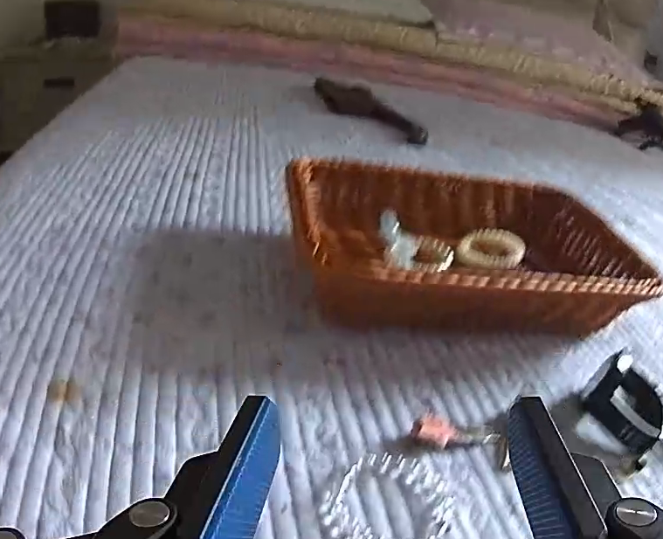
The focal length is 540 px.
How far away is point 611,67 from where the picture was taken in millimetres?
1323

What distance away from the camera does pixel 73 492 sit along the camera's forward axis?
21.9 cm

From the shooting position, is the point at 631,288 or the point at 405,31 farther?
the point at 405,31

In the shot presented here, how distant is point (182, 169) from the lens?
0.553 meters

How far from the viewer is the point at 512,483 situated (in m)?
0.265

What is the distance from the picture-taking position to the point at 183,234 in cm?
43.8

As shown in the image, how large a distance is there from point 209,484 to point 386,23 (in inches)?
50.42

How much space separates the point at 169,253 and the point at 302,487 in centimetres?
22.8

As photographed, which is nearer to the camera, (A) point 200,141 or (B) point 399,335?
(B) point 399,335

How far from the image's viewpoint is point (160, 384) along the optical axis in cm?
29.1

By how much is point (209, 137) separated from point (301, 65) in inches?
23.45

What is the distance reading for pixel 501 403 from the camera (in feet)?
1.051

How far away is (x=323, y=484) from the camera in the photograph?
0.252 m

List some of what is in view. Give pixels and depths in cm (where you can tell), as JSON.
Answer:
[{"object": "wicker basket", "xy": [471, 271]}, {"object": "bed", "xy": [58, 298], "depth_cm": 33.7}, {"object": "bow", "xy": [410, 245], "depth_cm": 41.4}]

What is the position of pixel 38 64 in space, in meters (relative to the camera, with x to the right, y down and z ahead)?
(-0.948, -0.638, 1.447)

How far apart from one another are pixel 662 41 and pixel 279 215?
7.582ft

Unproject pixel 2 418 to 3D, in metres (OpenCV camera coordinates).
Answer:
(-0.180, 0.079, 0.244)

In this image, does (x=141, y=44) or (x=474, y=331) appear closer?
(x=474, y=331)
